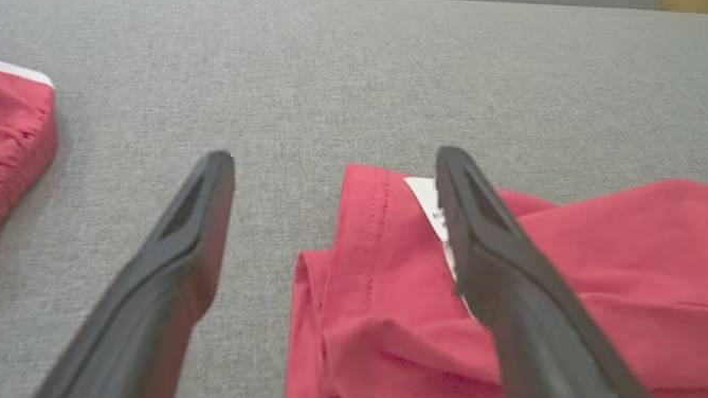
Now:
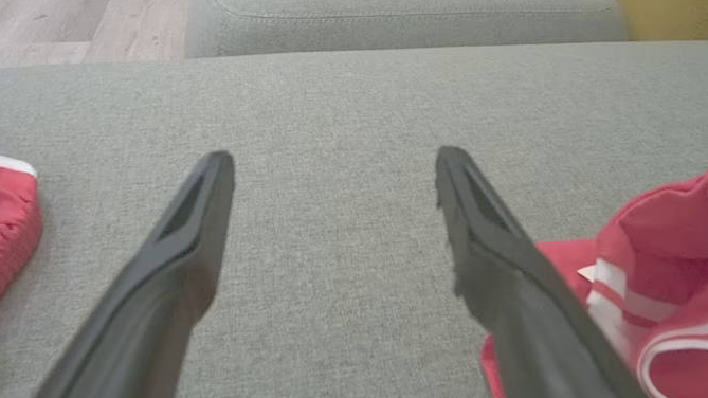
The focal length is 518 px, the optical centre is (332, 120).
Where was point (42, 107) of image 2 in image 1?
[59, 25]
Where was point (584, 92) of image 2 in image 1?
[624, 54]
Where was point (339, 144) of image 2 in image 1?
[369, 84]
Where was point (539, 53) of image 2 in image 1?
[576, 13]
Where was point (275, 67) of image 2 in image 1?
[302, 4]
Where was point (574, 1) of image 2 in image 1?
out of view
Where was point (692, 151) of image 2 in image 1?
out of view
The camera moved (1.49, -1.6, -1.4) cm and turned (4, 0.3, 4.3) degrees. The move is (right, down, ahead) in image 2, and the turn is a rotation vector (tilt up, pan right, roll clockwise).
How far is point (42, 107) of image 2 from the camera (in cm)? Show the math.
Same point in image 1: (59, 25)
Lens distortion: small
Without the rotation = (59, 25) rotated by (-4, -0.3, -4.3) degrees = (53, 82)
Parallax in y = 82 - 107 = -25 px
Pixels from centre = 82 - 120 = -38 px
Depth = (focal length × move down - pixels from centre × move ahead) / parallax = (518 × (-1.6) - (-38) × (-1.4)) / (-25) = (-828.8 - 53.2) / (-25) = -882 / (-25) = 35.3 cm
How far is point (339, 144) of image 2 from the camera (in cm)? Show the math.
Same point in image 1: (369, 84)
Lens distortion: small
Without the rotation = (369, 84) rotated by (-4, -0.3, -4.3) degrees = (365, 118)
Parallax in x = 365 - 339 = 26 px
Pixels from centre = 365 - 332 = 33 px
Depth = (focal length × move right - pixels from centre × move ahead) / parallax = (518 × 1.49 - 33 × (-1.4)) / 26 = (771.82 - (-46.2)) / 26 = 818.02 / 26 = 31.5 cm
